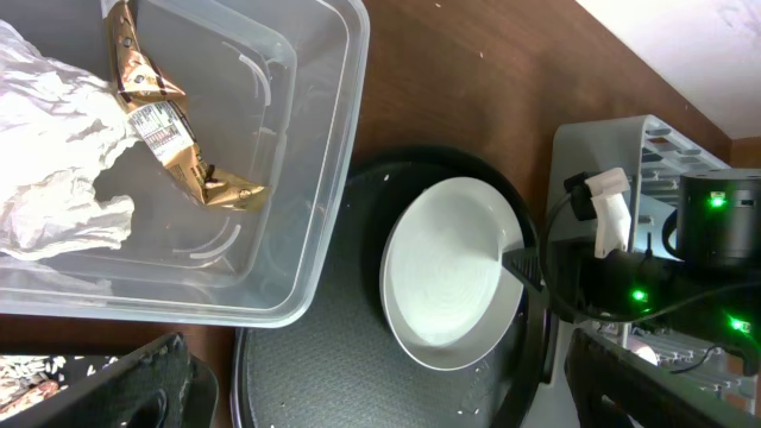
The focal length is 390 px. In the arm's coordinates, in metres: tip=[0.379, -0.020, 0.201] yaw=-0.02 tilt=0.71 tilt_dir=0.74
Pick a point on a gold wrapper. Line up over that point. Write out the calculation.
Gold wrapper: at (151, 96)
Going straight down, the gripper lands at: (221, 263)
Offset right in the image ~ -0.046 m
Offset up in the image ~ 0.100 m
Image right, in the arm's axes = (cos(yaw), sin(yaw)) = (cos(-0.02), sin(-0.02)) = (1.000, -0.020)
Image up, in the arm's axes = (-sin(yaw), cos(yaw)) = (0.020, 1.000)
Move = offset right * image right + offset up * image up = -0.046 * (1.000, -0.020) + 0.100 * (0.020, 1.000) = (-0.044, 0.101) m
Goal = tip + move = (0.379, -0.020) + (-0.044, 0.101) = (0.335, 0.081) m
Length of the move = sqrt((-0.044)**2 + 0.101**2) = 0.110 m
Lined up already (within 0.02 m)? 0.110 >= 0.02, so no
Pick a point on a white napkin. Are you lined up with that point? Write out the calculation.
White napkin: at (67, 132)
Going straight down, the gripper lands at: (221, 263)
Offset right in the image ~ -0.084 m
Offset up in the image ~ 0.076 m
Image right, in the arm's axes = (cos(yaw), sin(yaw)) = (cos(-0.02), sin(-0.02)) = (1.000, -0.020)
Image up, in the arm's axes = (-sin(yaw), cos(yaw)) = (0.020, 1.000)
Move = offset right * image right + offset up * image up = -0.084 * (1.000, -0.020) + 0.076 * (0.020, 1.000) = (-0.082, 0.078) m
Goal = tip + move = (0.379, -0.020) + (-0.082, 0.078) = (0.297, 0.058) m
Length of the move = sqrt((-0.082)**2 + 0.078**2) = 0.113 m
Lined up (within 0.02 m)? 0.113 >= 0.02, so no
